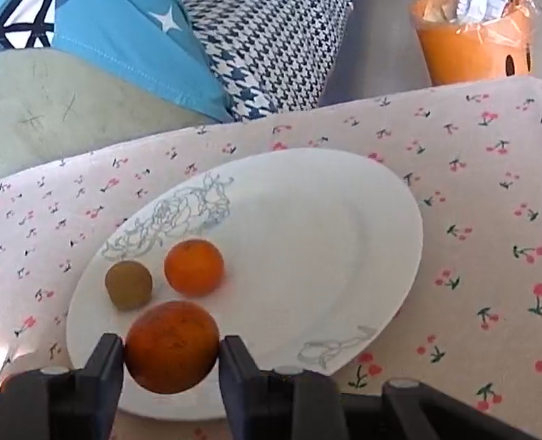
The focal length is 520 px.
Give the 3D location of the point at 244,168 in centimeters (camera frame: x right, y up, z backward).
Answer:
(-1.8, 3.6, -37.0)

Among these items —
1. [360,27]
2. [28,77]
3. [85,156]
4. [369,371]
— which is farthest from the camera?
[360,27]

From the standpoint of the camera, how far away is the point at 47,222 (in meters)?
0.430

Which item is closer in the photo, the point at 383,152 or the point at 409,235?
the point at 409,235

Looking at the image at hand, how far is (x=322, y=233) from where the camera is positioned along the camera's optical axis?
30.1cm

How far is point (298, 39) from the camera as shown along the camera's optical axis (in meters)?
0.768

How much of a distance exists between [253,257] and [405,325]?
0.103 meters

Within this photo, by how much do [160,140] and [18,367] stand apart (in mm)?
240

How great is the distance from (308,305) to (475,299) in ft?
0.271

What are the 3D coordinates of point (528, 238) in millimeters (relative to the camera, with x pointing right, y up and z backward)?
(134, -9, -251)

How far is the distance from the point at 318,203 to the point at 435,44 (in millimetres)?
536

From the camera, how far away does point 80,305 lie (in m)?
0.302

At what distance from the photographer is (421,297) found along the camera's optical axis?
0.248 metres

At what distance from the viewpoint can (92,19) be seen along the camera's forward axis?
0.396m

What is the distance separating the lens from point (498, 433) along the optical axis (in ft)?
0.238

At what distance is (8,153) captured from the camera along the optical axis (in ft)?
1.668

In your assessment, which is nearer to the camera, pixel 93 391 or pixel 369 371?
pixel 93 391

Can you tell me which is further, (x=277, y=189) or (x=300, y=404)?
(x=277, y=189)

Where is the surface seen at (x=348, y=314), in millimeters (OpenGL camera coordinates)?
(36, -43, -239)

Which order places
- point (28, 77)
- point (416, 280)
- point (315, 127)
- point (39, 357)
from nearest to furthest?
point (416, 280)
point (39, 357)
point (315, 127)
point (28, 77)

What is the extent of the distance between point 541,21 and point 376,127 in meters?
1.103

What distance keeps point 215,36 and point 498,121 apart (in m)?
0.310

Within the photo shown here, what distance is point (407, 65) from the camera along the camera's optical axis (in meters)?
1.186
